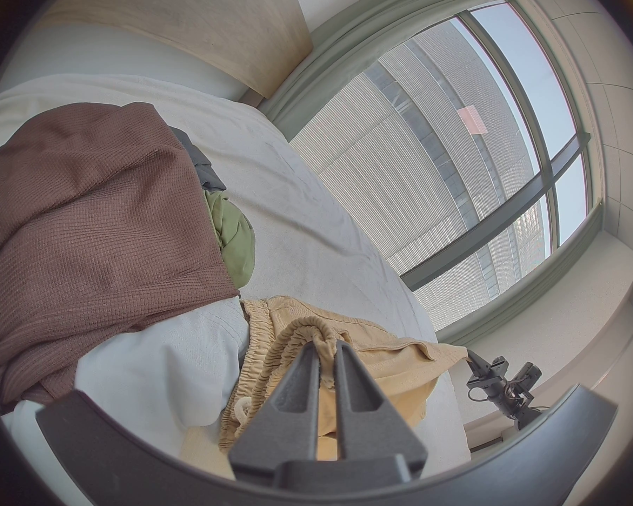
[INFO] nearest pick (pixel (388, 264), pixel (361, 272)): pixel (361, 272)
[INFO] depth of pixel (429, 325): 114.1 cm
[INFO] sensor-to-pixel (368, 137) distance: 96.1 cm
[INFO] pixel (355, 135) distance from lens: 96.2 cm
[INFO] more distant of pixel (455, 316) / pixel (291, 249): pixel (455, 316)
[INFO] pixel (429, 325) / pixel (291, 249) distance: 129.7 cm
